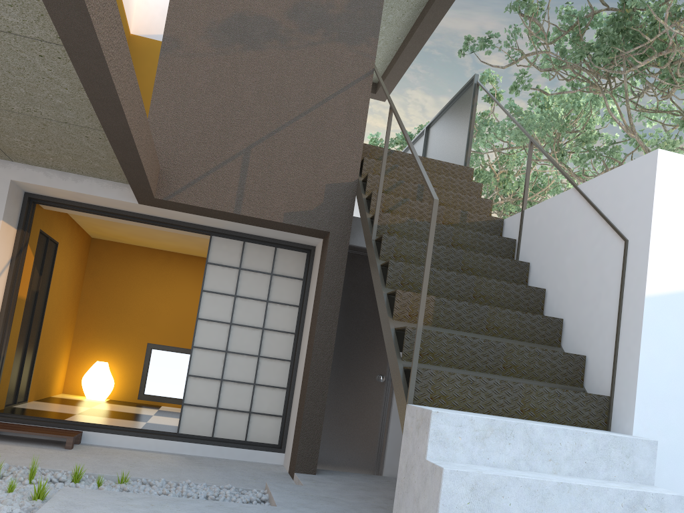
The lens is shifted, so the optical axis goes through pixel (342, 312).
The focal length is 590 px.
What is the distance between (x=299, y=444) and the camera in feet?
15.5

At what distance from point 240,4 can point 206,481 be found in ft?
12.5

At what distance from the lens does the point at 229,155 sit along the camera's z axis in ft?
15.6

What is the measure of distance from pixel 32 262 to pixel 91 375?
85.6 inches

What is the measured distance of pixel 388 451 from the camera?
5.20 m

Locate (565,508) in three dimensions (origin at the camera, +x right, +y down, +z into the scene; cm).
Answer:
(93, 82, 247)

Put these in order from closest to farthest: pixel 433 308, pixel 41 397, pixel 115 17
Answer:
pixel 115 17 < pixel 433 308 < pixel 41 397

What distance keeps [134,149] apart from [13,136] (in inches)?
46.6

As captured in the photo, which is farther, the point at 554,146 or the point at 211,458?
the point at 554,146

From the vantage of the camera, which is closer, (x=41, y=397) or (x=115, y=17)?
(x=115, y=17)

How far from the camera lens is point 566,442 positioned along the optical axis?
8.89ft

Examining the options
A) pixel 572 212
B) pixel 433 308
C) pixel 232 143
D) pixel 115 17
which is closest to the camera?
pixel 115 17

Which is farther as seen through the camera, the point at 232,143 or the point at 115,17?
the point at 232,143

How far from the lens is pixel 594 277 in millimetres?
3488

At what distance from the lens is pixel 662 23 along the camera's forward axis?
16.0 feet

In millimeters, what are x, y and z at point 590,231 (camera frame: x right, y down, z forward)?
(1515, -493, 3601)

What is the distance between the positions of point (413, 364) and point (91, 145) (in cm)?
273

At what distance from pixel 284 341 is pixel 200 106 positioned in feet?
7.14

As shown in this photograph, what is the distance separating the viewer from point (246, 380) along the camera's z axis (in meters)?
5.44

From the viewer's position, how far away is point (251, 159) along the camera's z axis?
4808 mm

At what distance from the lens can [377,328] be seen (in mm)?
5376

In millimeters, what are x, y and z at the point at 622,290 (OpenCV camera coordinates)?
(1525, -120, 3209)

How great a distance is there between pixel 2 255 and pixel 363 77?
3.34 m
